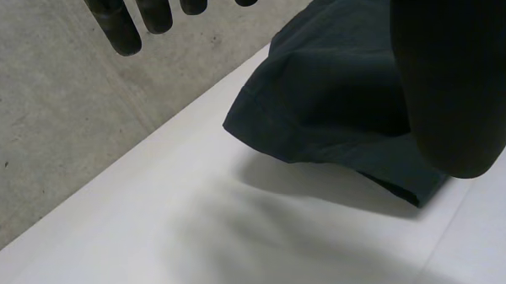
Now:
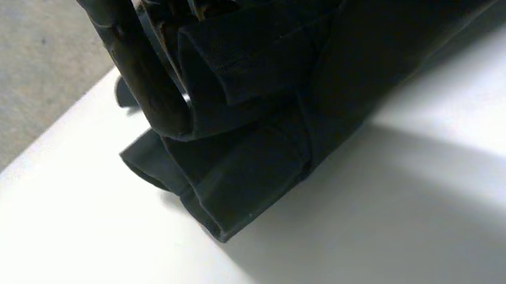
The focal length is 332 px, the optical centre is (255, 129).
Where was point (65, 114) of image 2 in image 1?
[14, 242]
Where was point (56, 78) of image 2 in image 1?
[11, 202]
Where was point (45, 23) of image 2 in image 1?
[13, 145]
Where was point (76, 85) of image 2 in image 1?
[33, 209]
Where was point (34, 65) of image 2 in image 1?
out of view
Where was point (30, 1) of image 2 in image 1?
[1, 124]
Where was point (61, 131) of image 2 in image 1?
[1, 270]
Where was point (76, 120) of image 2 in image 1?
[22, 257]
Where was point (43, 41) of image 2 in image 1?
[6, 164]
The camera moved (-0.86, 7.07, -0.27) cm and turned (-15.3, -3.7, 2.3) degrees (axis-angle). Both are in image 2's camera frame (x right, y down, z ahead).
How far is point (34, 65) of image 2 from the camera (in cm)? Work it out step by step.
In image 1: out of view, so can't triangulate
Depth ≈ 52.6 cm
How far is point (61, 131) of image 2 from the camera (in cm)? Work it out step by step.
In image 1: (1, 270)
Lens distortion: small
Without the rotation = (1, 270) rotated by (15.3, 3.7, -2.3) degrees = (53, 179)
Disparity in y = 179 - 131 = 48 px
Pixels from centre = 179 - 129 = 50 px
Depth = (focal length * move down - pixels from centre * move ahead) / disparity = (332 * 7.07 - 50 * (-0.27)) / 48 = (2347.24 - (-13.5)) / 48 = 2360.74 / 48 = 49.2 cm
